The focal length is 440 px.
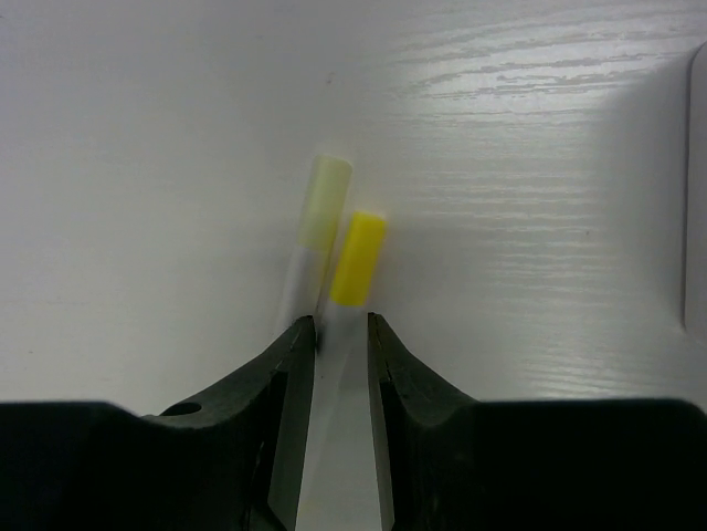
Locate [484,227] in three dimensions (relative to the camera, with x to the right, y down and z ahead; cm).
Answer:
(4.1, -1.3, 14.0)

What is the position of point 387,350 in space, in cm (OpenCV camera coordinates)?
(0.8, 2.0, 10.9)

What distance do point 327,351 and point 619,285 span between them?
9.8 centimetres

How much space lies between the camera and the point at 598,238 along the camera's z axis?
13.4 cm

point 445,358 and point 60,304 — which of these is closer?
point 445,358

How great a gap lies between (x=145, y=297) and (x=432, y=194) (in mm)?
114

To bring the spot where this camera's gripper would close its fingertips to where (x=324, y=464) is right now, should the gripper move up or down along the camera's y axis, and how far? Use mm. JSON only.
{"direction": "down", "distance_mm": 55}

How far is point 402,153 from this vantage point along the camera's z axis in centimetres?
14.0

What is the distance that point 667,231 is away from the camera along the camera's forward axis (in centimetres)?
13.0

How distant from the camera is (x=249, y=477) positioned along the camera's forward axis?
66mm

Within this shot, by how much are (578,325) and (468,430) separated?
4.85 inches

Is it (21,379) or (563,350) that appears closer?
(563,350)

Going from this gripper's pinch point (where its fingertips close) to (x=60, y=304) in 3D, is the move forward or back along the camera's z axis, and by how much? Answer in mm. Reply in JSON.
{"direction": "forward", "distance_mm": 26}

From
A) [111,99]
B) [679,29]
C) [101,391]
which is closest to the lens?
[679,29]

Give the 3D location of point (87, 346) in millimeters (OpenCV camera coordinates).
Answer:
(-109, 32, 176)

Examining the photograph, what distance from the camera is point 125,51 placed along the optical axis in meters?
0.151

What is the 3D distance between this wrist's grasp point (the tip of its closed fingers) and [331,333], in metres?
0.007

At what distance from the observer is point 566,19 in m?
0.126

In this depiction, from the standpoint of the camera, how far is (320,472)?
16.6 centimetres

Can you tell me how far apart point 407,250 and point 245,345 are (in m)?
0.069

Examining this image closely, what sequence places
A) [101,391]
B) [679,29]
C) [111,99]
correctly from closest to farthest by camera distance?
[679,29] < [111,99] < [101,391]

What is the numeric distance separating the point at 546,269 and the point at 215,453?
0.389 ft

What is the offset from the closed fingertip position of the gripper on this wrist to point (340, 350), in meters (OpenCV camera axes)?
(0.000, 0.010, 0.006)

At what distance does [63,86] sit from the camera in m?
0.158

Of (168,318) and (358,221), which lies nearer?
(358,221)

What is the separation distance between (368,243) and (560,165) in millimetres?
64

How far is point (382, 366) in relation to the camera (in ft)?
0.323
